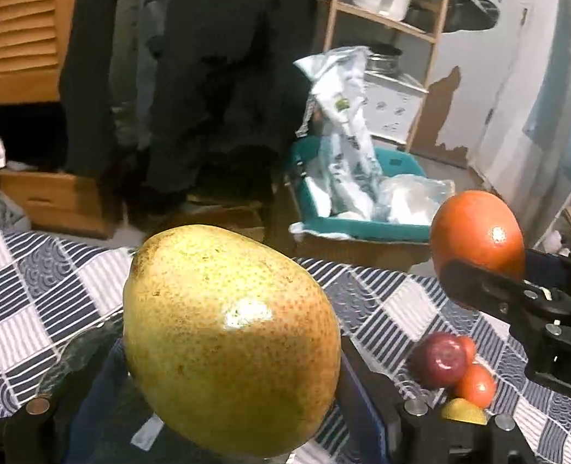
How far away from the viewer does the big yellow-green mango at [227, 341] sit? Round it.
It's about 3 inches away.
Measure how far the blue-and-white patterned tablecloth at [19, 297] and the big yellow-green mango at [227, 341] are from each other. Round it.
16 inches
Is the spot at [375, 232] farther from the camera than the spot at [24, 322], or is it the other way around?
Farther: the spot at [375, 232]
When you look at this photo, can you tell me which of the two, the blue-and-white patterned tablecloth at [19, 297] or the spot at [223, 120], is positioned farther away from the camera that took it?
The spot at [223, 120], it's more distant.
